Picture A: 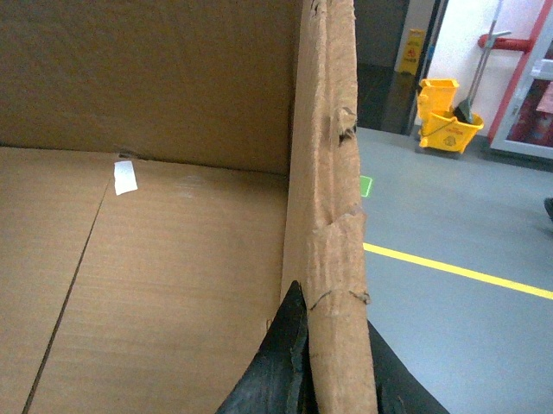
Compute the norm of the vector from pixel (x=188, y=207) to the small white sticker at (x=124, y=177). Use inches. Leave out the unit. 2.4
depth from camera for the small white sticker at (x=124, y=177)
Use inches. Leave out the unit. 11.3
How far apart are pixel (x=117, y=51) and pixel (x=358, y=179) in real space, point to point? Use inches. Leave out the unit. 7.0
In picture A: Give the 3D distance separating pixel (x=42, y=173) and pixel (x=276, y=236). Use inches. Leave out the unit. 8.0
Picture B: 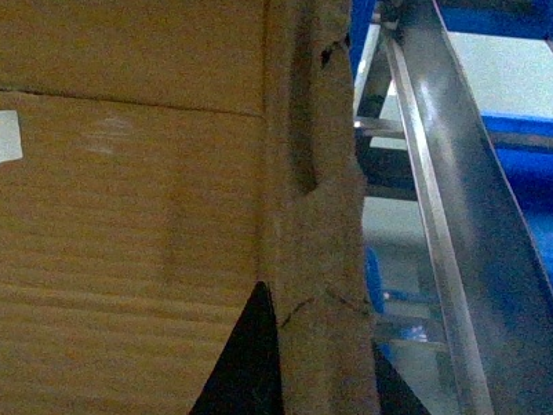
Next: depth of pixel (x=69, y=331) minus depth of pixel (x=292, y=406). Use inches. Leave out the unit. 6.7
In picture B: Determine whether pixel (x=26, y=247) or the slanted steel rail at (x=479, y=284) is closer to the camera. pixel (x=26, y=247)
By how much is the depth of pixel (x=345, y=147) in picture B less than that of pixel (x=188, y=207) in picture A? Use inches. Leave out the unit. 8.1
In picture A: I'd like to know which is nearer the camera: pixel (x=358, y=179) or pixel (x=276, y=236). pixel (x=358, y=179)
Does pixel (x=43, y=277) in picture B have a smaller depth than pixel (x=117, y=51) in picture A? nope
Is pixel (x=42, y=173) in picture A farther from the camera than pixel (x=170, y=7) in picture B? yep
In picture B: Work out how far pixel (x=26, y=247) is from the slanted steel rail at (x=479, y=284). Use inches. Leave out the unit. 11.2
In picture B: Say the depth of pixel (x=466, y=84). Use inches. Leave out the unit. 17.6
